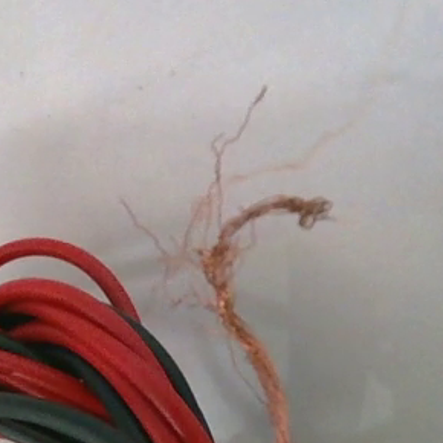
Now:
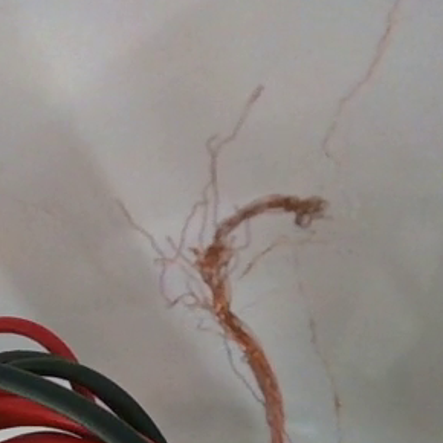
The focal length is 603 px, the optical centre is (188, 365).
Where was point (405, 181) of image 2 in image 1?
[203, 359]
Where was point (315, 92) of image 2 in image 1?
[132, 276]
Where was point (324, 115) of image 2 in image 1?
[139, 295]
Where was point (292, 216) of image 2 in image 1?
moved
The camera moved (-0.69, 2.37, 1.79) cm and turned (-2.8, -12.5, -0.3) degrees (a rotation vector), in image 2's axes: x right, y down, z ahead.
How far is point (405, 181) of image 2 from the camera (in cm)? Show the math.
Same point in image 1: (203, 359)
Lens distortion: small
Without the rotation = (203, 359) rotated by (2.8, 12.5, 0.3) degrees = (338, 329)
Parallax in y = 329 - 181 = 148 px
Pixels from centre = 329 - 365 = -36 px
Depth = (focal length · move down - pixels from centre · move ahead) / parallax = (603 · 2.37 - (-36) · 1.79) / 148 = (1429.11 - (-64.44)) / 148 = 1493.55 / 148 = 10.1 cm
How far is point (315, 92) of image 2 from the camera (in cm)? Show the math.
Same point in image 1: (132, 276)
Lens distortion: small
Without the rotation = (132, 276) rotated by (2.8, 12.5, 0.3) degrees = (265, 245)
Parallax in y = 245 - 92 = 153 px
Pixels from centre = 245 - 365 = -120 px
Depth = (focal length · move down - pixels from centre · move ahead) / parallax = (603 · 2.37 - (-120) · 1.79) / 153 = (1429.11 - (-214.8)) / 153 = 1643.91 / 153 = 10.7 cm
